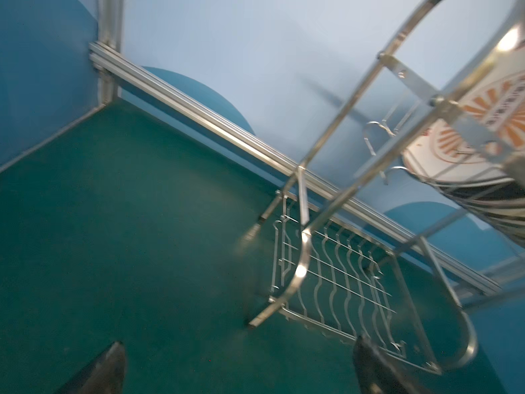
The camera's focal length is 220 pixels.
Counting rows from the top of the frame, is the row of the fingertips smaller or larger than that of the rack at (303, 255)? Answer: Larger
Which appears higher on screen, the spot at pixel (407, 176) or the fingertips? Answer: The spot at pixel (407, 176)
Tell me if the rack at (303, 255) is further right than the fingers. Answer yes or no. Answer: Yes
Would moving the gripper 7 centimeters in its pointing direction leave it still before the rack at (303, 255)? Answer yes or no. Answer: Yes
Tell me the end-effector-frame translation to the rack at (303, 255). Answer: Right 7.5 centimeters; down 7.0 centimeters; forward 15.0 centimeters
